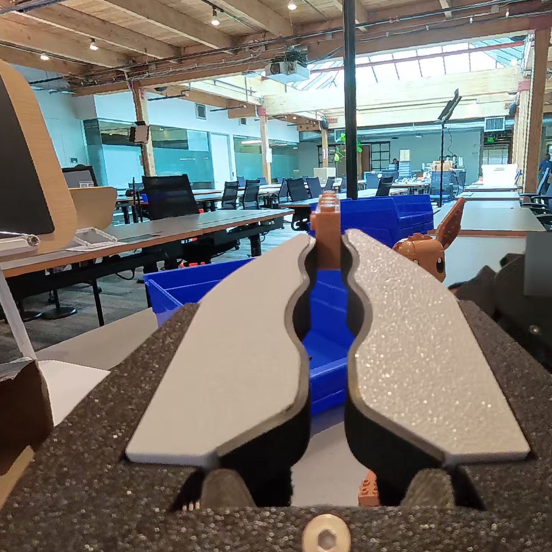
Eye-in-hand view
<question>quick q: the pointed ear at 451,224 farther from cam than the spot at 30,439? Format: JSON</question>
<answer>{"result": true}</answer>
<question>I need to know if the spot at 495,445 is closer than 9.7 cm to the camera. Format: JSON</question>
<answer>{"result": true}</answer>
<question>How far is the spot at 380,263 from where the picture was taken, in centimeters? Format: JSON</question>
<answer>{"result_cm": 10.5}</answer>
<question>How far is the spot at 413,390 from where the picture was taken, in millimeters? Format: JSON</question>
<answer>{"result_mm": 71}</answer>
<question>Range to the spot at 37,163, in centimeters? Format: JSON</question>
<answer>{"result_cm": 53.2}</answer>
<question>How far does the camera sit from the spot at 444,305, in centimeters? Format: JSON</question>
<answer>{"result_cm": 8.9}</answer>
